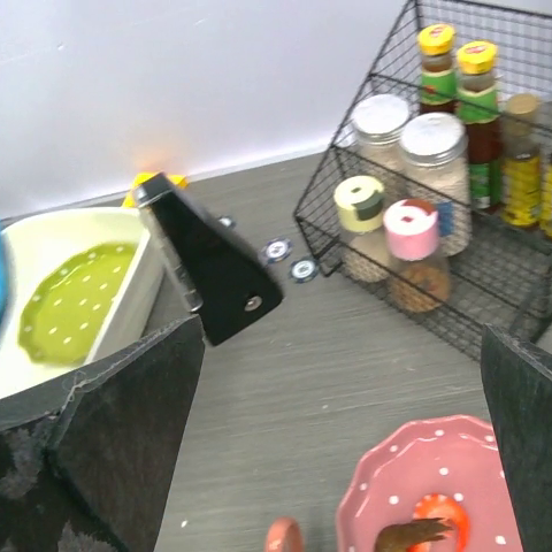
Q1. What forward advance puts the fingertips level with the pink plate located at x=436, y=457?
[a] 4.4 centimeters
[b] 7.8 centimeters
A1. [b]

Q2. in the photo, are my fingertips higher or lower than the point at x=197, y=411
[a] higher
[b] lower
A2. [a]

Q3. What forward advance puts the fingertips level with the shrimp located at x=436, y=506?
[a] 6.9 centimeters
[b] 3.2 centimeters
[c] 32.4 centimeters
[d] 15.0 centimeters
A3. [b]

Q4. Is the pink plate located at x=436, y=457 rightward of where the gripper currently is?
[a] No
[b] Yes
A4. [b]

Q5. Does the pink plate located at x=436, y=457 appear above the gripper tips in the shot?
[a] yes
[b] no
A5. [b]

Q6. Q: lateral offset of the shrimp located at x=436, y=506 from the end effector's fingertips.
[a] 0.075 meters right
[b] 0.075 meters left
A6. [a]

